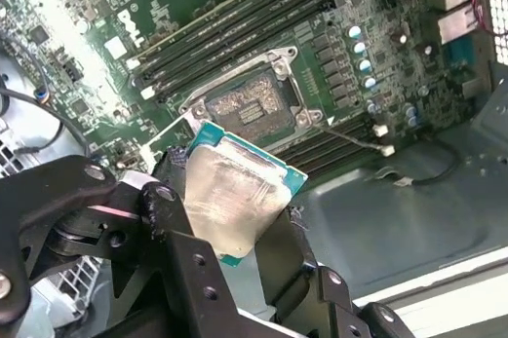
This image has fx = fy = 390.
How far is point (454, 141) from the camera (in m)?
0.303
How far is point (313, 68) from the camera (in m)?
0.298
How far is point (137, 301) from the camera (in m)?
0.094
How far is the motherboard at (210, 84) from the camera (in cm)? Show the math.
Actual size ≈ 32.2 cm
Edge pixels: (50, 84), (475, 84)
Apparent size = 475 − 50 = 425 px
Depth = focal length × actual size / apparent size = 390 × 32.2 / 425 = 29.5 cm
